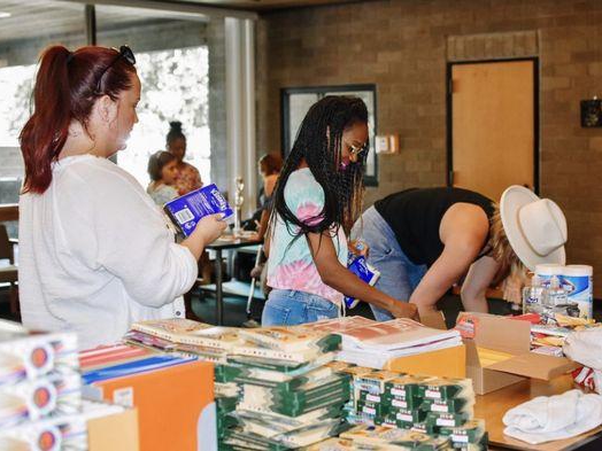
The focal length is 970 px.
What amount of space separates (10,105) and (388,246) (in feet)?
20.4

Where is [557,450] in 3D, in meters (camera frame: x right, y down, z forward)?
(0.52, 0.46, 1.96)

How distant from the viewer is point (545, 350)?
2691mm

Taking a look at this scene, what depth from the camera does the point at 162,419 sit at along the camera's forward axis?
1521mm

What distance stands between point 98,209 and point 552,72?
24.3 feet

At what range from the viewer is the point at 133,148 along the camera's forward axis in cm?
991

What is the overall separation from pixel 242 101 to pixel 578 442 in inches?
354

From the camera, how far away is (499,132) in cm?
917

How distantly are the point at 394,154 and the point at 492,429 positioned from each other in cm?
788

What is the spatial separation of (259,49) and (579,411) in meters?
9.10

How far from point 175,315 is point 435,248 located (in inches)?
56.3

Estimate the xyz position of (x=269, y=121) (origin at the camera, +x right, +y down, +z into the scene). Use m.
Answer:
(-0.36, -1.18, 10.91)

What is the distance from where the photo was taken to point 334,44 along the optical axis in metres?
10.3

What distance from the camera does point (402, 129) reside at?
9.82 metres

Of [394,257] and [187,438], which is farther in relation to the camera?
[394,257]

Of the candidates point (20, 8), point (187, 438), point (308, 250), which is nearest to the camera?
point (187, 438)

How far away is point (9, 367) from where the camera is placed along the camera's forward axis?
118 centimetres

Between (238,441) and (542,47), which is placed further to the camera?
(542,47)

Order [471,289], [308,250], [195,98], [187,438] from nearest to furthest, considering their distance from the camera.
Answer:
[187,438] → [308,250] → [471,289] → [195,98]

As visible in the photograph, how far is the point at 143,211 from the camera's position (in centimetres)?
197

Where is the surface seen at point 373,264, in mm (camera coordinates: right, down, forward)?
(265, 142, 3507)

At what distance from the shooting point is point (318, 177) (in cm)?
285

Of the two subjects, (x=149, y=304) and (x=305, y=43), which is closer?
(x=149, y=304)
